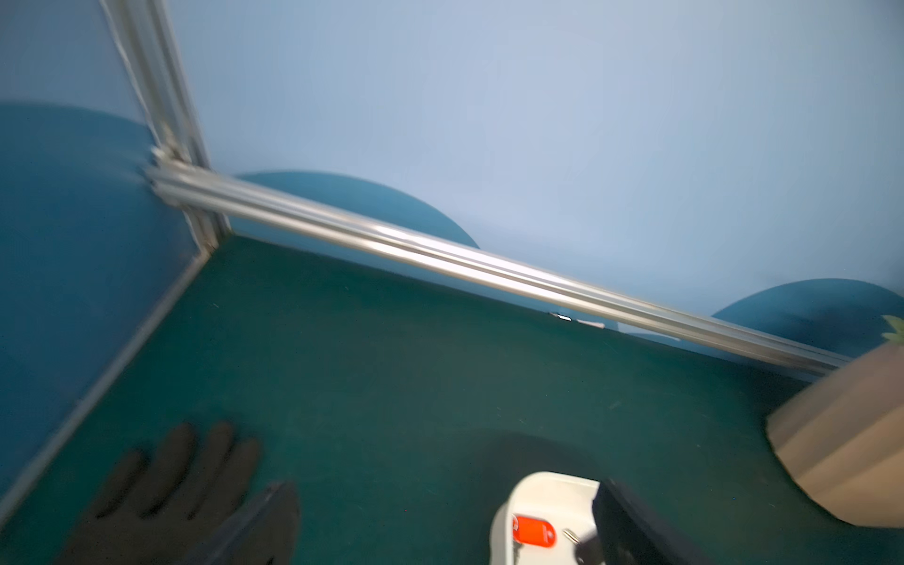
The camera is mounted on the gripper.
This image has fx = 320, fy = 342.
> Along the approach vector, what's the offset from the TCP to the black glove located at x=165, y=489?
Approx. 3.8 in
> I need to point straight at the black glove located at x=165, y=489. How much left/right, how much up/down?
Left 8.8 in, then down 5.9 in
